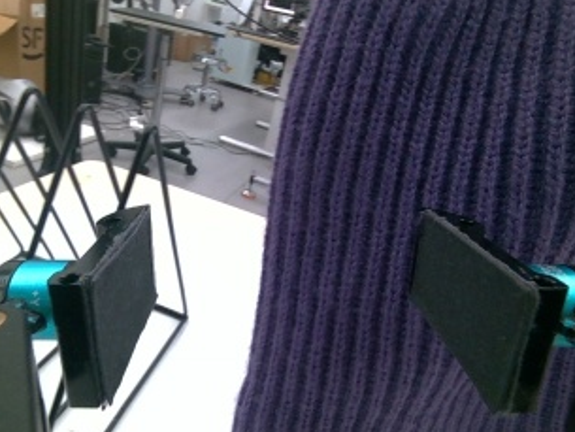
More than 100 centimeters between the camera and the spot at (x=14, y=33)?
Yes.
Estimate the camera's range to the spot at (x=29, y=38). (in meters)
About 2.361 meters.
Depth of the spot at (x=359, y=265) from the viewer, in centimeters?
About 13.5 centimeters from the camera.
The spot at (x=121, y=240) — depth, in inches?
About 3.2 inches.
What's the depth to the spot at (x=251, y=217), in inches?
It's about 21.2 inches away.
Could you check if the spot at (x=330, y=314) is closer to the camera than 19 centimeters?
Yes.
